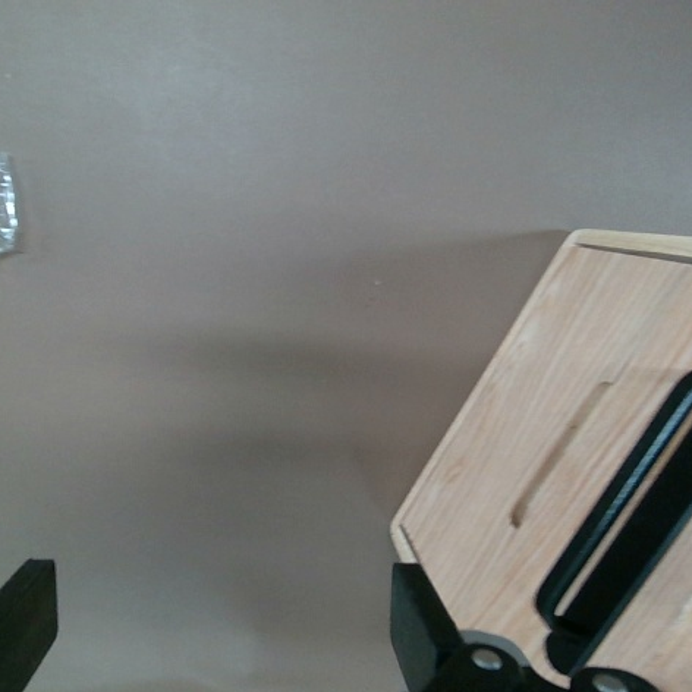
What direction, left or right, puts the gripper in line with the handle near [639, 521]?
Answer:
right
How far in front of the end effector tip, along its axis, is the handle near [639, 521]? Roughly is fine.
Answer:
0.13 meters
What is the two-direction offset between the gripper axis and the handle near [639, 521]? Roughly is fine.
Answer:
right: 0.22 meters / down: 0.06 meters
